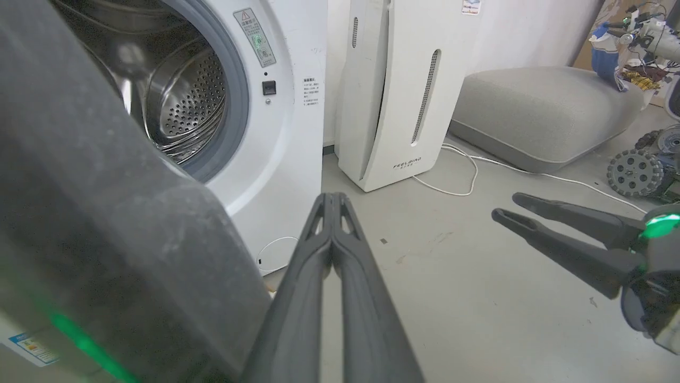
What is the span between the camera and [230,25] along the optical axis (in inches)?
13.68

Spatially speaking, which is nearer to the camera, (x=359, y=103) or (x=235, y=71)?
(x=235, y=71)

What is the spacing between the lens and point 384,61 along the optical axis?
74.6 cm

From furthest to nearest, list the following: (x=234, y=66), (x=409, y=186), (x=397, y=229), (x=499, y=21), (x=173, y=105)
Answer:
(x=499, y=21)
(x=409, y=186)
(x=397, y=229)
(x=173, y=105)
(x=234, y=66)

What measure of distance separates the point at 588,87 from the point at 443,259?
47.93 inches

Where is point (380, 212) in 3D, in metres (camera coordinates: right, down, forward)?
(0.149, 0.096, 0.920)

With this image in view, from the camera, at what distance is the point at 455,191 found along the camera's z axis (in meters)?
1.053

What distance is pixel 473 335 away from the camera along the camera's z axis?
59.0 centimetres

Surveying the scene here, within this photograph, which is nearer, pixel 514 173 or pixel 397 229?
pixel 397 229

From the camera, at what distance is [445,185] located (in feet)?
3.545

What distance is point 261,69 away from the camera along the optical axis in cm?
39.9

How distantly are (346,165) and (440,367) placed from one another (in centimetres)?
73.7

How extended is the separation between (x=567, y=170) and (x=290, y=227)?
137.7 centimetres

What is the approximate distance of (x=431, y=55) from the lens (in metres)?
0.732

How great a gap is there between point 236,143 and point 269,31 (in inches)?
7.32

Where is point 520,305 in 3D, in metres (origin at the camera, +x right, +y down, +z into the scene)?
(0.478, 0.314, 0.664)

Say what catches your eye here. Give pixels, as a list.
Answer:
- washing machine door (106, 224)

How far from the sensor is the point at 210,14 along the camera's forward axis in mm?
328
